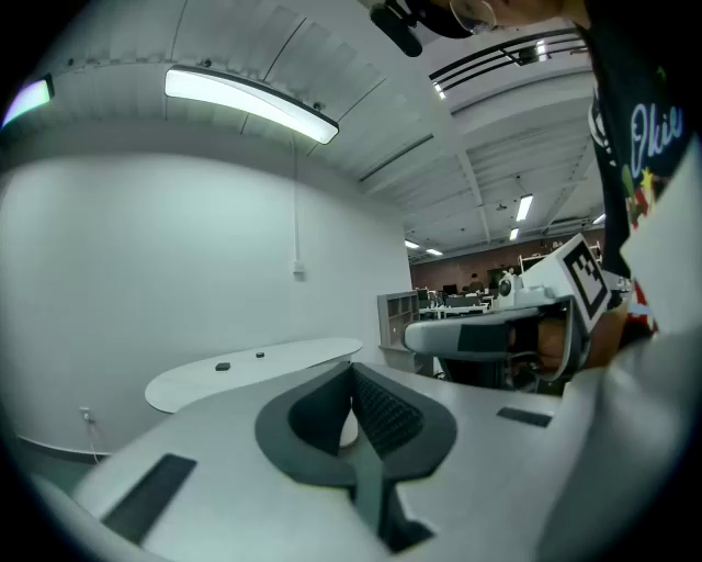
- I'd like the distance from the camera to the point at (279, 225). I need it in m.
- 1.26 meters.
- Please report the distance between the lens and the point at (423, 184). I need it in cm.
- 227 centimeters.
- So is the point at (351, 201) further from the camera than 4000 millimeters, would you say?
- No.
